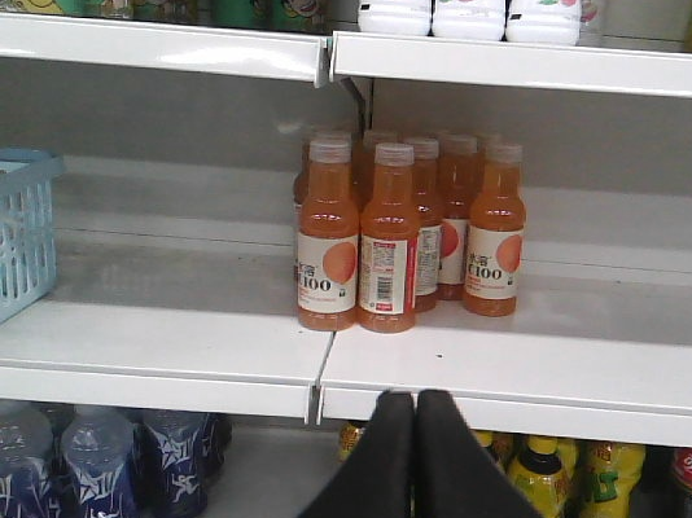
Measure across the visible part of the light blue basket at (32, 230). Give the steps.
True span ≈ 16.3 cm
Opposite edges: (32, 150), (32, 302)
Span in the image = 302 - 150 = 152 px
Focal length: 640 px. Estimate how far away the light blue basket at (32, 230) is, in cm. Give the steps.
Distance = focal length · true span / span in the image = 640 · 16.3 / 152 = 68.6 cm
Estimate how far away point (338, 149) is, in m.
0.628
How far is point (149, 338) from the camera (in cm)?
63.8
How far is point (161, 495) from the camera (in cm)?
78.8
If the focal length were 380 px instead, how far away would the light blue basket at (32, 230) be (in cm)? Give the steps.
Distance = focal length · true span / span in the image = 380 · 16.3 / 152 = 40.8 cm
